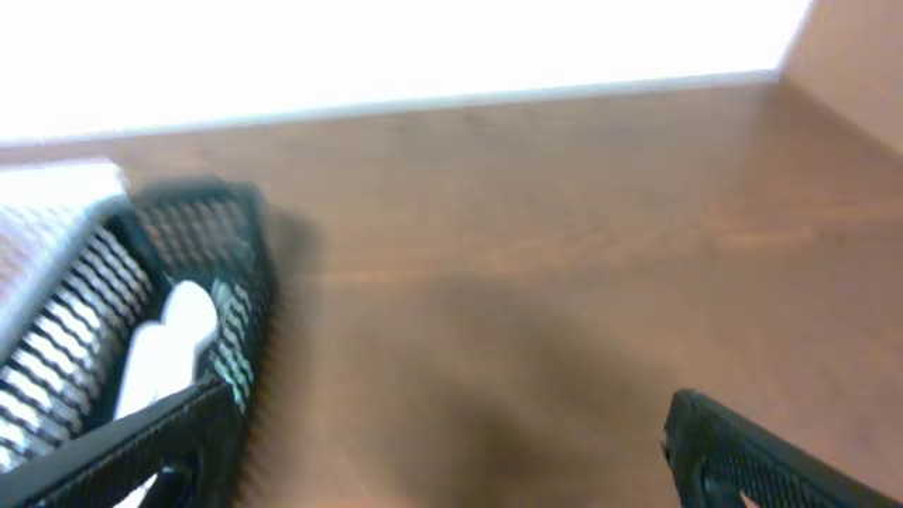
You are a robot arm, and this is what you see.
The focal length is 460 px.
Tell me which way, left or right, the TCP should go for the black basket at column 186, row 237.
left
If we only count the gripper's forward direction, how far is the black basket at column 186, row 237 from the fingertips in centimeters? Round it.
28 centimetres
